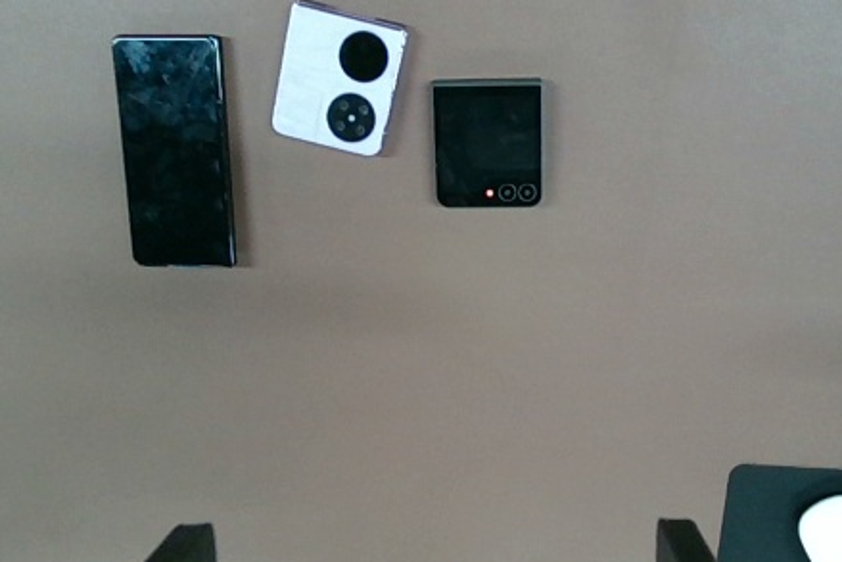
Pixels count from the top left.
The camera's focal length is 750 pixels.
With respect to the gripper, is the slab located on the left or on the right?
left
Distance, please: fingertips to the white phone at (338, 77). Measure in millimetres.
370 mm
Robot self-check: advance 600 mm in gripper direction; still short of the slab? Yes or no?
no
How far sideways must you move the gripper to be aligned with the flip phone at (488, 144)? Measure in millimetres.
right 10 mm
